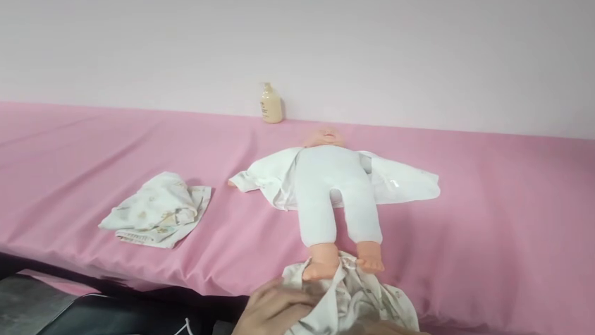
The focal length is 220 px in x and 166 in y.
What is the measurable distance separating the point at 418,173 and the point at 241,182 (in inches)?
16.30

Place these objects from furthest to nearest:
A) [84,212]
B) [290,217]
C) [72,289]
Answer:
[72,289] → [84,212] → [290,217]

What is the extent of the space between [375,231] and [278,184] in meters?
0.243

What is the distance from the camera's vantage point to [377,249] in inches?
11.95

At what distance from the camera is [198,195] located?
0.472 m

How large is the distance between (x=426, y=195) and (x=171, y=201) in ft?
1.722

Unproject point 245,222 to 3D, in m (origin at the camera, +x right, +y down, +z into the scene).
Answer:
(-0.099, 0.141, 0.415)

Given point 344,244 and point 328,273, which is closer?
point 328,273

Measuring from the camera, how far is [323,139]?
55.1 centimetres

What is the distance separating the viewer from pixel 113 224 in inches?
15.15

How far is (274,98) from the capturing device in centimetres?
85.8

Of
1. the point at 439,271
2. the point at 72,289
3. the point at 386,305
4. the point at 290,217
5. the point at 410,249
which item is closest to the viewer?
the point at 386,305

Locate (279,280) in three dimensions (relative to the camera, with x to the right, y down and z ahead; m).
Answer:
(-0.023, 0.186, 0.253)

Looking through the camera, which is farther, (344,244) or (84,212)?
(84,212)

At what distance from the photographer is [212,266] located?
1.082 feet

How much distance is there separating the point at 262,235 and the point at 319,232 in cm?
11.4

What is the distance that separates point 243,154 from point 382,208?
17.43 inches

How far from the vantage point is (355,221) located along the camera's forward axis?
1.141 ft

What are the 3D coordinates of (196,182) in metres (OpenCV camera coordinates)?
(-0.238, 0.050, 0.550)

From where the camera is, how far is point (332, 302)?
0.216 meters

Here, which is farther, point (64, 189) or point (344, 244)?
point (64, 189)

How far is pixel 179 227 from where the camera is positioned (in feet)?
1.308

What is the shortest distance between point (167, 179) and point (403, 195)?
507 mm
